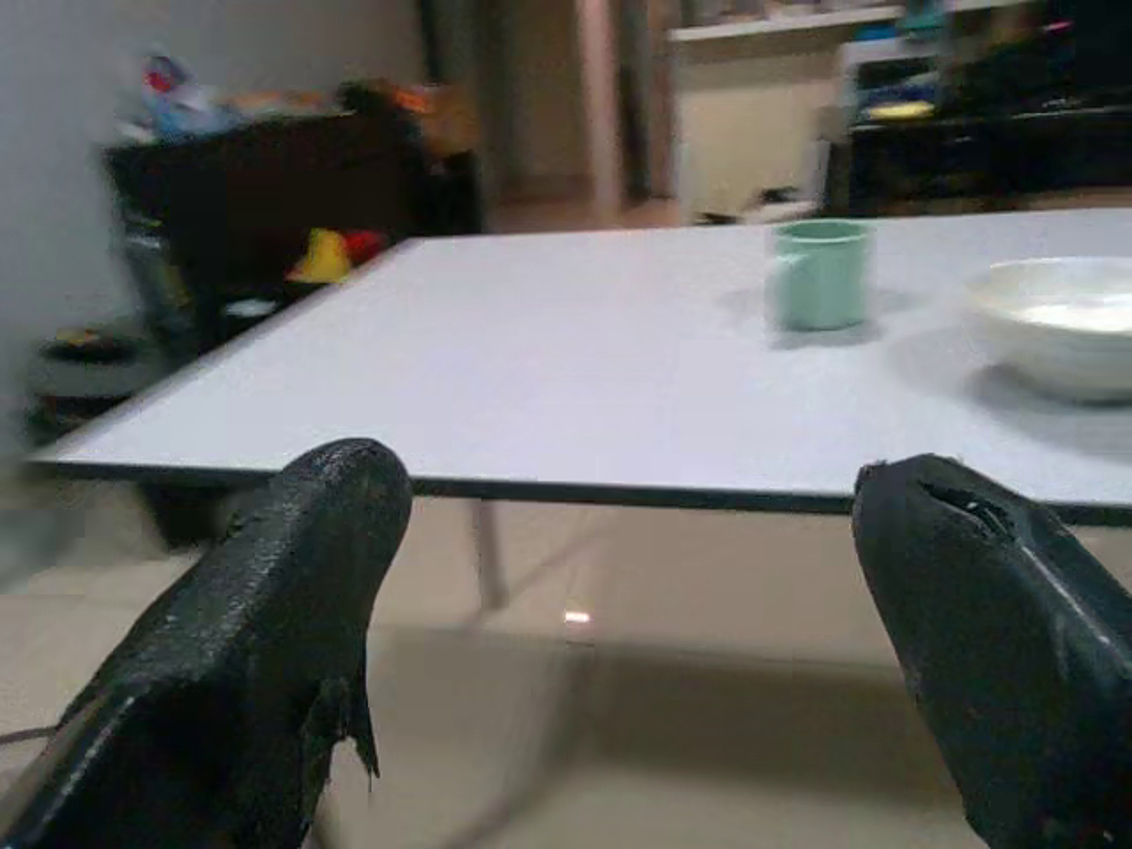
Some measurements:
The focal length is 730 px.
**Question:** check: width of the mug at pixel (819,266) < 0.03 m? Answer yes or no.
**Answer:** no

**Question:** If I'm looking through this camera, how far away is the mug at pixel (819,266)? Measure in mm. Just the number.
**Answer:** 553

